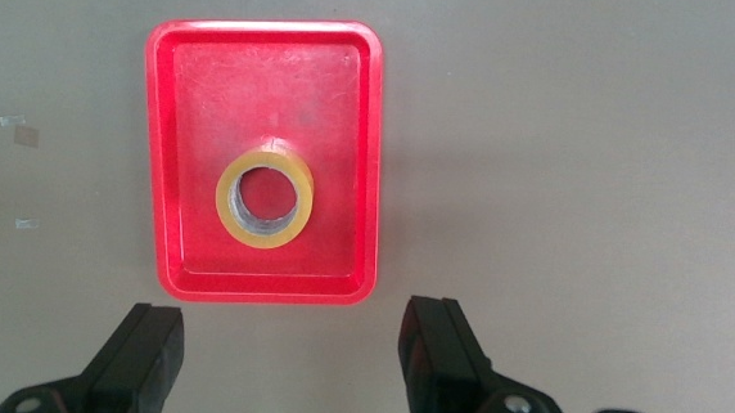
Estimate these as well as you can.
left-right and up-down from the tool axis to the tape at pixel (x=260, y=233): left 0.063m / down 0.082m
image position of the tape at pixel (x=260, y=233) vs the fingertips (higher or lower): higher
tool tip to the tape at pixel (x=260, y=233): 0.421m
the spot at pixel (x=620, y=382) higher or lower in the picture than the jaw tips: lower
